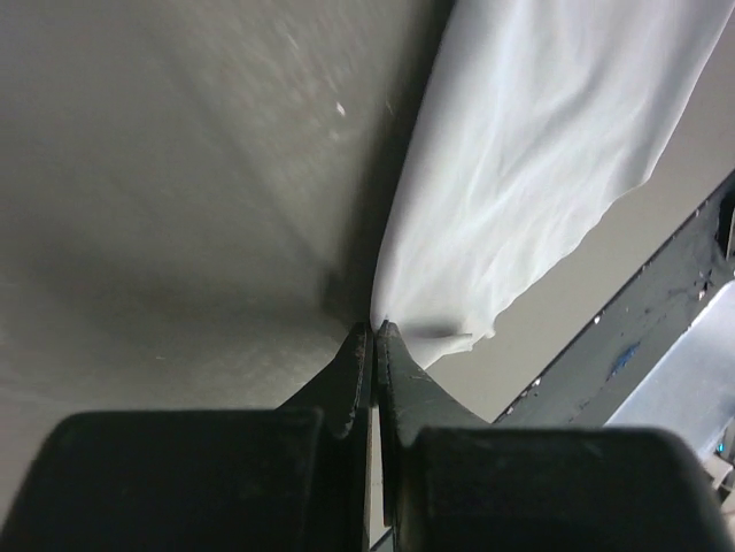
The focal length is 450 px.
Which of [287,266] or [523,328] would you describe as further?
[523,328]

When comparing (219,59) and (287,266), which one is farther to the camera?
(287,266)

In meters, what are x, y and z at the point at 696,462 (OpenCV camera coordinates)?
(0.024, 0.014, 0.033)

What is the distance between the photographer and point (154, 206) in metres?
0.103

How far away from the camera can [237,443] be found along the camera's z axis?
3.3 cm

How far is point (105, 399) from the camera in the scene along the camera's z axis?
11.6 centimetres

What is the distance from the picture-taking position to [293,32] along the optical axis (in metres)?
0.102

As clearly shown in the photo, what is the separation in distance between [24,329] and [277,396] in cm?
7.3

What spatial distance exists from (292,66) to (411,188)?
5.0cm

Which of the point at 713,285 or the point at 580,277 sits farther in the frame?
the point at 713,285

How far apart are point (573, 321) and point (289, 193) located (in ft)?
0.628

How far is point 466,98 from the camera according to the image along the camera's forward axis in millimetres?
133

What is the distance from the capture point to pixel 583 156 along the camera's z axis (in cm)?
18.7

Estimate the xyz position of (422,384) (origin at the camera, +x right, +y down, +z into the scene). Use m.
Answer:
(0.010, 0.022, 0.093)

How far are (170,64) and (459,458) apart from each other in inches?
3.79

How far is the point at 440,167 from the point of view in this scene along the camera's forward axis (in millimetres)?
139

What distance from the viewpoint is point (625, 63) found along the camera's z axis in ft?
0.573

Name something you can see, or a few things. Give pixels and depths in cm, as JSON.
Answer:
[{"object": "cloth", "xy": [540, 173], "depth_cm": 17.5}]
